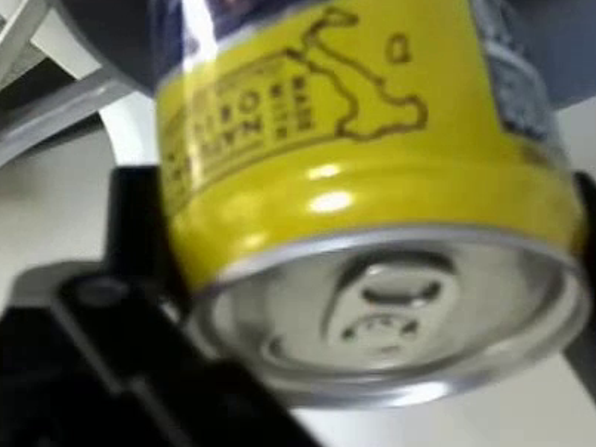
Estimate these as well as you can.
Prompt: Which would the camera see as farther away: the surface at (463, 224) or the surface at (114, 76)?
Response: The surface at (114, 76).

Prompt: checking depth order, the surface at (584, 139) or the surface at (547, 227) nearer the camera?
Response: The surface at (547, 227).

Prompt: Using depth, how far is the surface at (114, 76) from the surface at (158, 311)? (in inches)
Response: 6.1 inches.

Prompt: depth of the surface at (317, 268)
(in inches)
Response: 5.4 inches.

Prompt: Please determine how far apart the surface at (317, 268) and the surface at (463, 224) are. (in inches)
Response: 0.7 inches.

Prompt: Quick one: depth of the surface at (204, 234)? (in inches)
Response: 5.5 inches.

